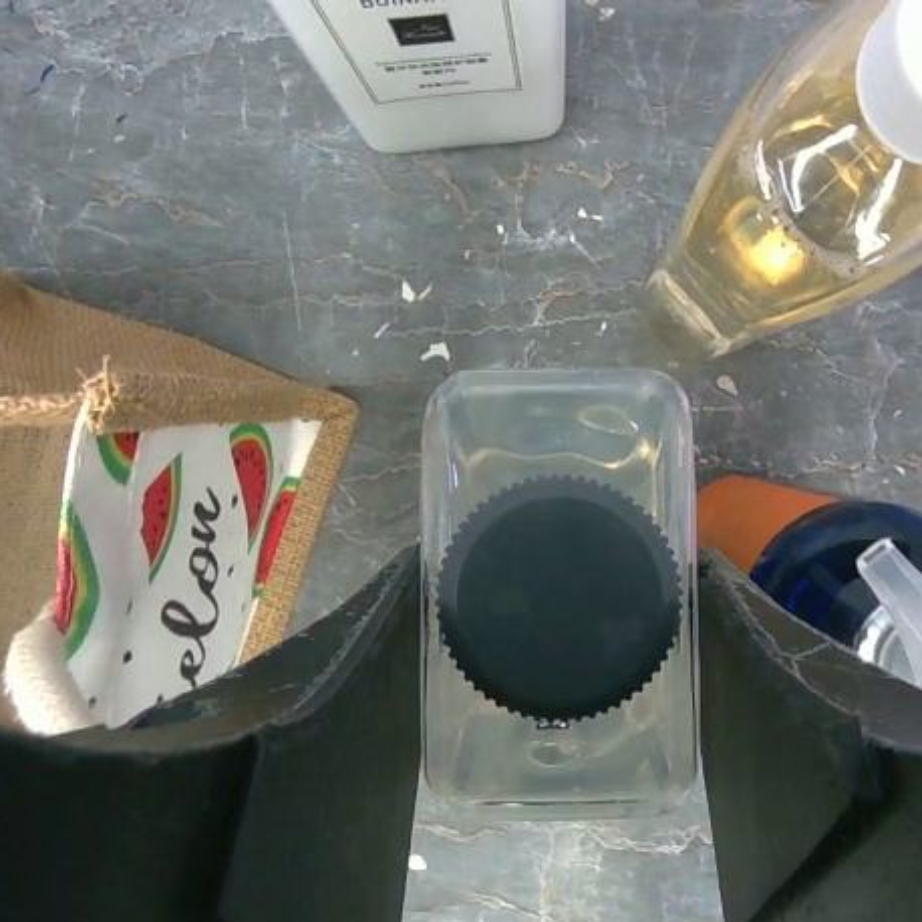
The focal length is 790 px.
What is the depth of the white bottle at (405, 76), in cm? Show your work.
Physical span ≈ 7.2 cm
Endpoints: (321, 76), (562, 76)
Span in the image = 562 - 321 = 241 px
Distance = focal length × physical span / span in the image = 790 × 7.2 / 241 = 23.6 cm
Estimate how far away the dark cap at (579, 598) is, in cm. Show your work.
Physical span ≈ 3.7 cm
Endpoints: (437, 598), (679, 598)
Span in the image = 679 - 437 = 242 px
Distance = focal length × physical span / span in the image = 790 × 3.7 / 242 = 12.1 cm
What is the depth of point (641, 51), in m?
0.293
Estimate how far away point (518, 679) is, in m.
0.117
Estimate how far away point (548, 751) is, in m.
0.131
